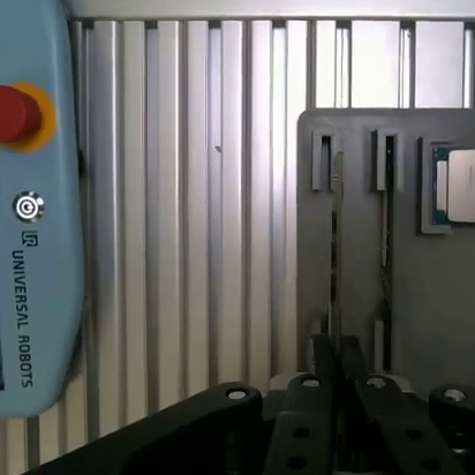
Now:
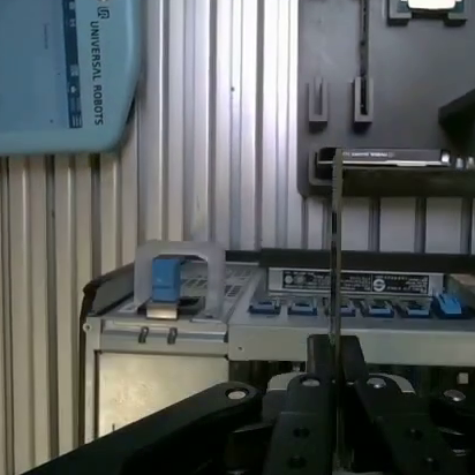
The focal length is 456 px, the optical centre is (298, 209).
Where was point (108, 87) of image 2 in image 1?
[38, 337]
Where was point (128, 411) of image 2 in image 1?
out of view
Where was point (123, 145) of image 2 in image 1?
[69, 381]
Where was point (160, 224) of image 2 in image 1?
out of view
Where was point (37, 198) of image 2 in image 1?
out of view
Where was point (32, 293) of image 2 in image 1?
out of view
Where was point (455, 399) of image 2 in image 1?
on the gripper
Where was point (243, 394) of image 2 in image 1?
on the gripper
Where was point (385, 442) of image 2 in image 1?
on the gripper
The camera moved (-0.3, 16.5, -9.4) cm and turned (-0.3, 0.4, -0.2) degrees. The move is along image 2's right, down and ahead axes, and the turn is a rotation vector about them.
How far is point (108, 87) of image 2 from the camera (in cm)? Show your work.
In image 1: (38, 337)
Lens distortion: small
With the camera's turn undone = (38, 337) rotated by (0.3, -0.4, 0.2) degrees = (34, 334)
Shift in y = 334 − 87 = 247 px
Pixels from centre = 334 − 209 = 125 px
Depth = (focal length × move down − pixels from centre × move ahead) / shift = (456 × 16.5 − 125 × (-9.4)) / 247 = (7524 − (-1175)) / 247 = 8699 / 247 = 35.2 cm
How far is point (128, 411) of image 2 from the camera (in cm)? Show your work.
In image 1: out of view, so can't triangulate
Estimated depth ≈ 22.7 cm
